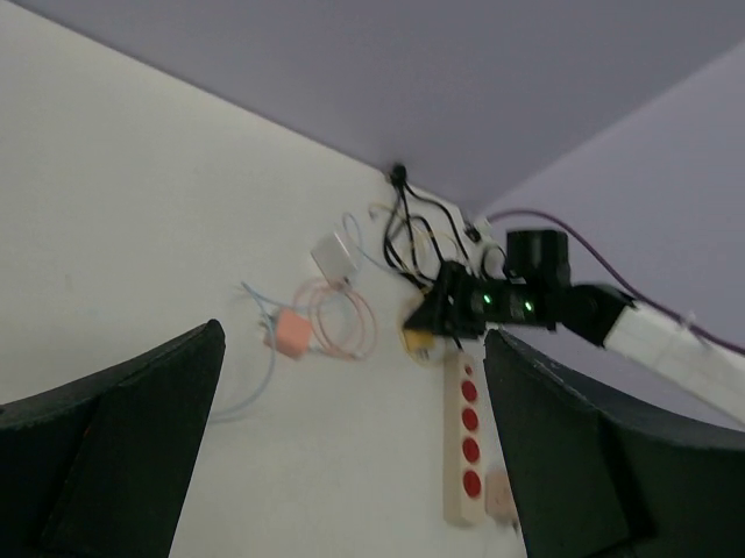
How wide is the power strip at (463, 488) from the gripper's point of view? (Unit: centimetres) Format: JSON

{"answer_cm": 5.1}

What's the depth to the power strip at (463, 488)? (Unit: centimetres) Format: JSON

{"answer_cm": 58.5}

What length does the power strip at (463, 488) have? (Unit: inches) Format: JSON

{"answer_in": 9.9}

